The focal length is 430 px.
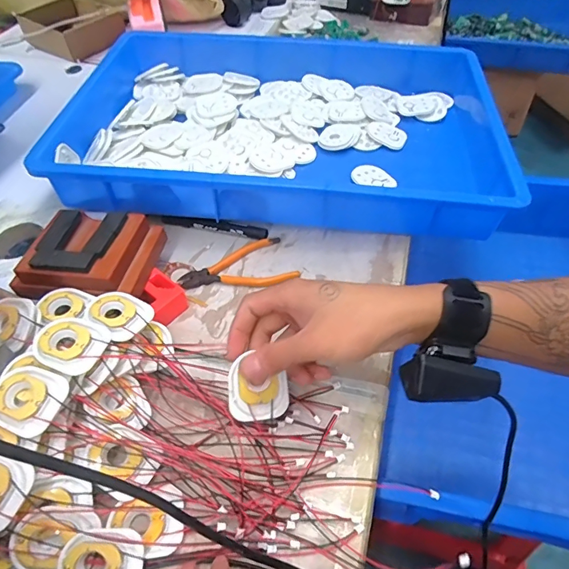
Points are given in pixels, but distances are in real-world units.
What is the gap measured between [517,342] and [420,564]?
0.292 m

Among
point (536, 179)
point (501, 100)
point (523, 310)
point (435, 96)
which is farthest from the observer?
point (501, 100)

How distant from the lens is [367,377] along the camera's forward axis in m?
0.400

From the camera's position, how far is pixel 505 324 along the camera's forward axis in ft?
1.046

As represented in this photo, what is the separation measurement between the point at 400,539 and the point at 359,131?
0.524 meters

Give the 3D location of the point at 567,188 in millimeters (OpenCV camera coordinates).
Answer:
(500, -170, 762)

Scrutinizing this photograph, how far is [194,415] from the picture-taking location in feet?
1.293

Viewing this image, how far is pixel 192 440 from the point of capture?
0.373 metres

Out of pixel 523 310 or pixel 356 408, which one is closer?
pixel 523 310

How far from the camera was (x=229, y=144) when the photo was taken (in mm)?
579

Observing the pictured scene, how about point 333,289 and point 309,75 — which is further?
point 309,75

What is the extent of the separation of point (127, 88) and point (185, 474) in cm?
60.1

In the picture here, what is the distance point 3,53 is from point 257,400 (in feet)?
3.060

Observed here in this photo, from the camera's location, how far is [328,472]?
0.346 meters

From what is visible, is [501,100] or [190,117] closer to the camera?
[190,117]

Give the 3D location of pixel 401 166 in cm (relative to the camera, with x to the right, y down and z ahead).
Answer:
(15.6, -15.8, 57.5)

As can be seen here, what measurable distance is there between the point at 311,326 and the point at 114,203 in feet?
1.032

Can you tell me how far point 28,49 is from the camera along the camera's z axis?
87.1 cm

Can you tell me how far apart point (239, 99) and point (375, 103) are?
21.3 centimetres

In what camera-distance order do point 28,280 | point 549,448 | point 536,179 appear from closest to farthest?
point 28,280 → point 549,448 → point 536,179

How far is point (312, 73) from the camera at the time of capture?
0.703m

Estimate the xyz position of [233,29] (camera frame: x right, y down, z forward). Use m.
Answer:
(-0.105, -0.526, 0.889)

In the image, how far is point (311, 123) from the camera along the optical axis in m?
0.627
